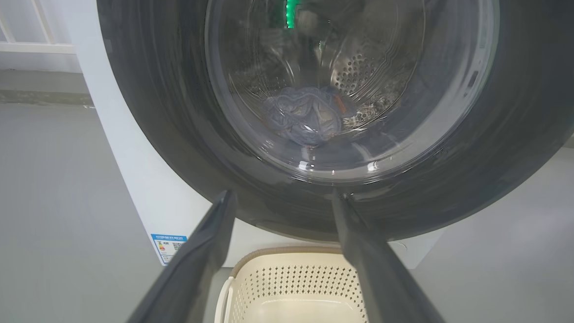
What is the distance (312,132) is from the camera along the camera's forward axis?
1.348ft

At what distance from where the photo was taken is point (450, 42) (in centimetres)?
28.9

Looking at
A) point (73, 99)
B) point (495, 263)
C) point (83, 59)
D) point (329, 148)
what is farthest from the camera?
point (73, 99)

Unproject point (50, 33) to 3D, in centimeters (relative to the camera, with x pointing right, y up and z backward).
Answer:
(-95.9, 52.0, -94.4)

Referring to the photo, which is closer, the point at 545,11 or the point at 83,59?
the point at 545,11

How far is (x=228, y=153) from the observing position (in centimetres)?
34.3

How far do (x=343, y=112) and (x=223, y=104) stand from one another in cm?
19.4

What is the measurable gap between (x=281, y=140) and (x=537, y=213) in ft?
3.52

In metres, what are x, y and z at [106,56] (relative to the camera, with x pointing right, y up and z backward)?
(-0.220, 0.128, -0.291)

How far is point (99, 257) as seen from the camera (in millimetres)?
538

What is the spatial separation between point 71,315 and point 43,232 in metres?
0.26

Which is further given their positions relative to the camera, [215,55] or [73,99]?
[73,99]

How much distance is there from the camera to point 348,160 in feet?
1.27

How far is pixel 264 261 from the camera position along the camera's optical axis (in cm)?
45.9

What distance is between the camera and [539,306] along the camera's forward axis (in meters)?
0.54

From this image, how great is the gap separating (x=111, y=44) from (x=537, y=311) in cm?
96.3

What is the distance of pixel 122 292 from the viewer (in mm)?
482

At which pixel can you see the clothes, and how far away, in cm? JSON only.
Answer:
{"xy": [305, 115], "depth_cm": 40.8}
